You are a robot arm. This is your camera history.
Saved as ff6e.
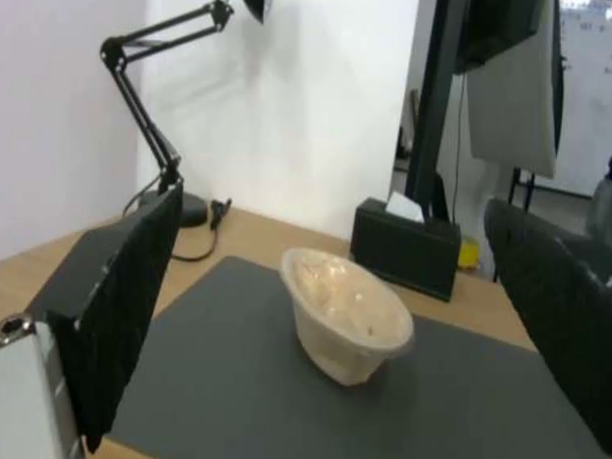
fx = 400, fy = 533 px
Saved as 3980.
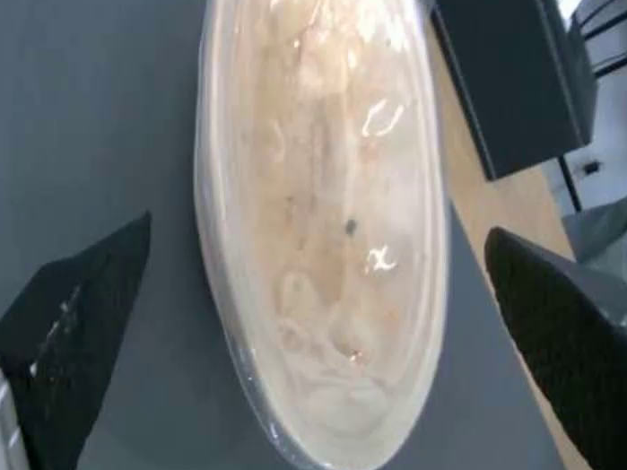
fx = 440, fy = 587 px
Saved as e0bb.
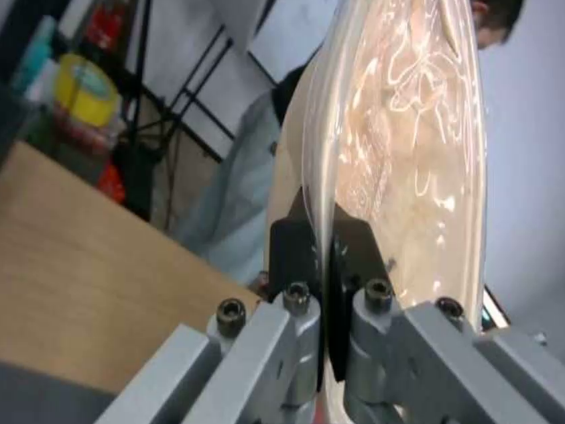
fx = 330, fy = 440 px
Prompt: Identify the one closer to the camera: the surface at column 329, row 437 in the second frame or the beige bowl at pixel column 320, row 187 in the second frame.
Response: the surface at column 329, row 437 in the second frame

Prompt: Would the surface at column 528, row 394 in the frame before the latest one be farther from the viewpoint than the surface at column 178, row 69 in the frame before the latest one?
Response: yes

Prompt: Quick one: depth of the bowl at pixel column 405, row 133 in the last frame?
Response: approximately 17.5 cm

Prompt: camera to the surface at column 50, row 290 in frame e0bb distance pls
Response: approximately 41.3 cm

